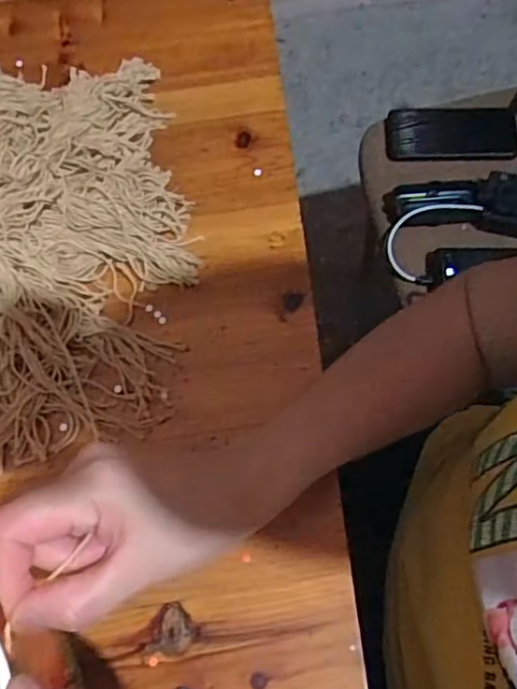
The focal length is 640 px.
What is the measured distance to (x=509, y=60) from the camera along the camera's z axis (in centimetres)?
142.6

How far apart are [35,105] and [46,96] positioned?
0.059 feet

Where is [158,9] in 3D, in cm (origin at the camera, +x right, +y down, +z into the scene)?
(-8.7, -29.4, 56.5)

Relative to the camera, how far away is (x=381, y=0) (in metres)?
1.519

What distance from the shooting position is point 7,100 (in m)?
0.502

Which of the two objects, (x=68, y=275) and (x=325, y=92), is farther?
(x=325, y=92)

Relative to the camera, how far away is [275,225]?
47.6cm

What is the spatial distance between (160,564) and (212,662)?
132mm

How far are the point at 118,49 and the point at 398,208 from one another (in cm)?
39.2

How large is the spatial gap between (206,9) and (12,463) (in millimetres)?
419

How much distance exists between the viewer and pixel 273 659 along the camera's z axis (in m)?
0.370

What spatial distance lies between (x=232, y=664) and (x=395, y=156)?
677 mm

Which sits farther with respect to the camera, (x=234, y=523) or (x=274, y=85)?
(x=274, y=85)

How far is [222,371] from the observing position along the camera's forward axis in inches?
17.34

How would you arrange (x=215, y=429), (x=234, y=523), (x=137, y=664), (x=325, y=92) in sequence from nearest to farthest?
(x=234, y=523), (x=137, y=664), (x=215, y=429), (x=325, y=92)

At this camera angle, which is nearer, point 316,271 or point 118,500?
point 118,500

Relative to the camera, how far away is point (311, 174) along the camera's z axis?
53.24 inches

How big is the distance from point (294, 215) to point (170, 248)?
0.315ft

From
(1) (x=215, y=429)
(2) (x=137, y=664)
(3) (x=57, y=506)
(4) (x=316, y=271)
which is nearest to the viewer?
(3) (x=57, y=506)

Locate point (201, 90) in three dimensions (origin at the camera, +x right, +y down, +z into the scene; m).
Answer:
(-0.047, -0.210, 0.528)

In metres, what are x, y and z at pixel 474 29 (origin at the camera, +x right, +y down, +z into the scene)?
(0.494, -0.721, 1.437)

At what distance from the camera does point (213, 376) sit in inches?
17.31

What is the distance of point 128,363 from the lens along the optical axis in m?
0.439
